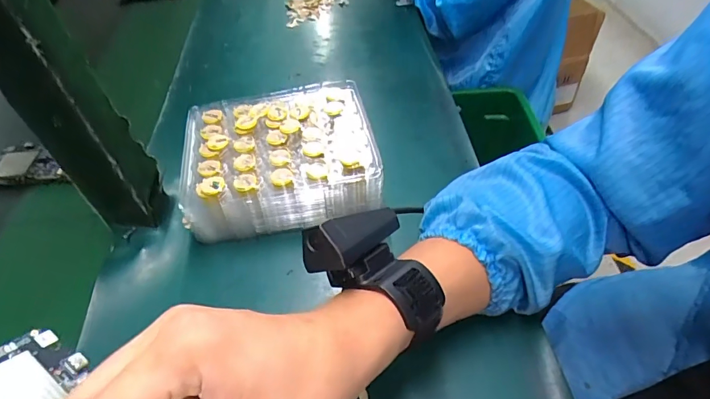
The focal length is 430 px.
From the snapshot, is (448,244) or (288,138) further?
(288,138)

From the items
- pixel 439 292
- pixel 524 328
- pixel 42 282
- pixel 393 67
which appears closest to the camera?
pixel 439 292

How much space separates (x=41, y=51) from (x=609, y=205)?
0.382 meters

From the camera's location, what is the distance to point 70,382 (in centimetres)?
21.7

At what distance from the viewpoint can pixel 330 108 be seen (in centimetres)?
41.2

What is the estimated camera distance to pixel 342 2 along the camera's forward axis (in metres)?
0.710

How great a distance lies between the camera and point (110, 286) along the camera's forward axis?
13.79 inches

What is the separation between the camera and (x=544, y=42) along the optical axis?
0.686 m

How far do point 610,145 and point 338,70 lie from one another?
39.6 centimetres

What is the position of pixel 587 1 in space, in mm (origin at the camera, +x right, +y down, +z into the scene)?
(621, -530, 1137)

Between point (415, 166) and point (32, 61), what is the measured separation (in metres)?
0.333

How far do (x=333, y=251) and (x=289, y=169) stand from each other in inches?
5.68

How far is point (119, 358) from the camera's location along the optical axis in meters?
0.191

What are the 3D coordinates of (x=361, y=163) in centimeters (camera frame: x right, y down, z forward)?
(0.6, -3.1, 36.4)

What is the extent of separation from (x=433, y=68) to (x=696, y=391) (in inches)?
17.24

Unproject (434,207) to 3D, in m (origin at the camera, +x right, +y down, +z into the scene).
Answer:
(0.060, 0.006, 0.321)

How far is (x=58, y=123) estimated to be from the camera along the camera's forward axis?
29.2 cm

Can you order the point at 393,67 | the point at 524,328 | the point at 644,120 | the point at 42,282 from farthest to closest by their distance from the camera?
the point at 393,67, the point at 42,282, the point at 524,328, the point at 644,120

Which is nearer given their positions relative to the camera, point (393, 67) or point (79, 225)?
point (79, 225)

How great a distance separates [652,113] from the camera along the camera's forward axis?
27.8 centimetres

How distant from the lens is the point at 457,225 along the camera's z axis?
0.965 ft

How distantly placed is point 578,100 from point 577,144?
1115 mm

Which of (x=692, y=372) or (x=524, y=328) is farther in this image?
(x=692, y=372)
